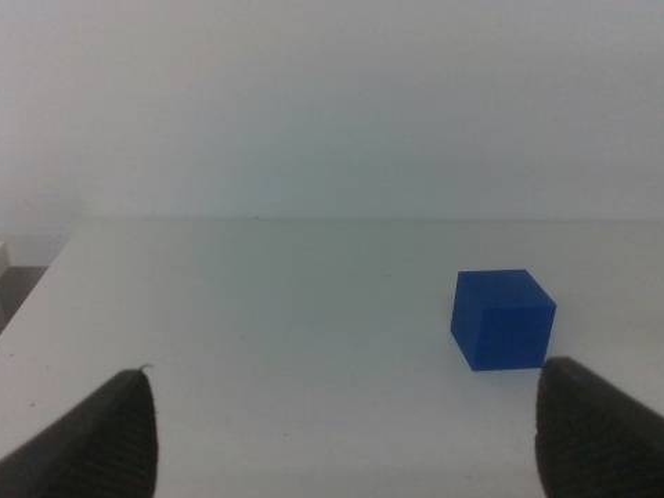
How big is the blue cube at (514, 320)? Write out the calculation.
Physical span ~ 6.8 cm
Edges: (453, 320), (552, 320)
Span in pixels = 552 - 453 = 99 px
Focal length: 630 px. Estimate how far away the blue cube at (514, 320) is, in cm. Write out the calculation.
Depth = focal length * physical span / span in pixels = 630 * 6.8 / 99 = 43.3 cm
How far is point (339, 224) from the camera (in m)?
0.639
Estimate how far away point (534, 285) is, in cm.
43.1
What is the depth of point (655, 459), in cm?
8.0
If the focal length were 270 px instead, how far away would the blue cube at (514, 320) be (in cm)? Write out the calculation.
Depth = focal length * physical span / span in pixels = 270 * 6.8 / 99 = 18.5 cm
